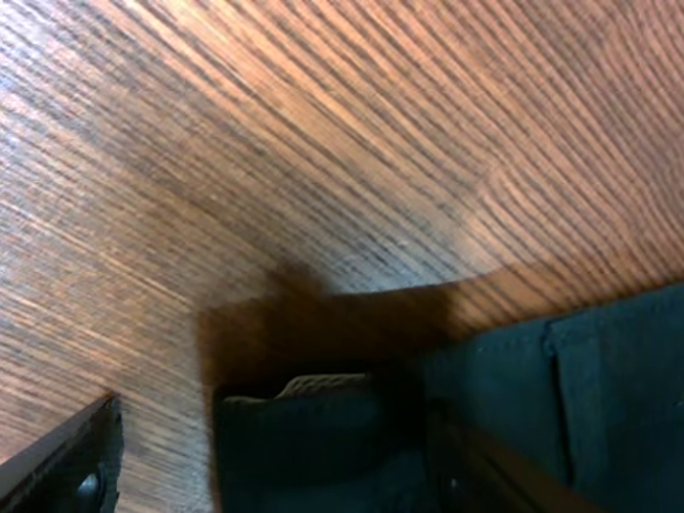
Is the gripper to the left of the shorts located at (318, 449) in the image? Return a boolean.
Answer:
True
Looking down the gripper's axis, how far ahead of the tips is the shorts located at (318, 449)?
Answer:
6 mm
